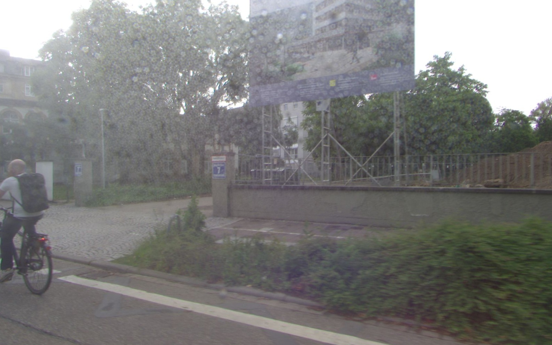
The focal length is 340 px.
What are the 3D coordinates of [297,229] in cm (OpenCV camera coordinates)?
(54, 136, 860)

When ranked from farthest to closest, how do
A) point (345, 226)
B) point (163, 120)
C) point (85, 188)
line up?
point (163, 120) > point (85, 188) > point (345, 226)

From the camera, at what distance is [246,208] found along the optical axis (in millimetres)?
10480

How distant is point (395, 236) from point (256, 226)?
3.57 m

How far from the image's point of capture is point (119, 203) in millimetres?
14659

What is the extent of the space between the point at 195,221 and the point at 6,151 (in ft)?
88.3

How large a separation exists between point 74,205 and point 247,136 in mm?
12507

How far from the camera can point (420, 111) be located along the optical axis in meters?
31.3

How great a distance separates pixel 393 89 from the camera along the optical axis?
8.93 m

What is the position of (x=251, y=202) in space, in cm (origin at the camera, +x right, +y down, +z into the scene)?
(-76, 87, 1040)

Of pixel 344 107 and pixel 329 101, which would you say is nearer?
pixel 329 101

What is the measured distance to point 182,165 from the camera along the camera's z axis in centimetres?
4117

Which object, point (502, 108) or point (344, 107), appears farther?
point (502, 108)

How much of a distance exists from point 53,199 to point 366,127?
35.9m

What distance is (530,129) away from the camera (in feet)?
241

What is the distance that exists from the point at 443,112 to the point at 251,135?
16419mm

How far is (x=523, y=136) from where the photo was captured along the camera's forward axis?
67882mm

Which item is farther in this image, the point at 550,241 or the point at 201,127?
the point at 201,127

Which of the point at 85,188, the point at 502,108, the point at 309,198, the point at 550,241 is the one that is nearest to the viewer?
the point at 550,241

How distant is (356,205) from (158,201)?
10494 mm

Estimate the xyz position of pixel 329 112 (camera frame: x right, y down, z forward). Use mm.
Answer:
(1594, -1751, 10304)

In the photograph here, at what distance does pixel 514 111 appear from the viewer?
7102 centimetres

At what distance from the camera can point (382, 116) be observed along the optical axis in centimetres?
4663
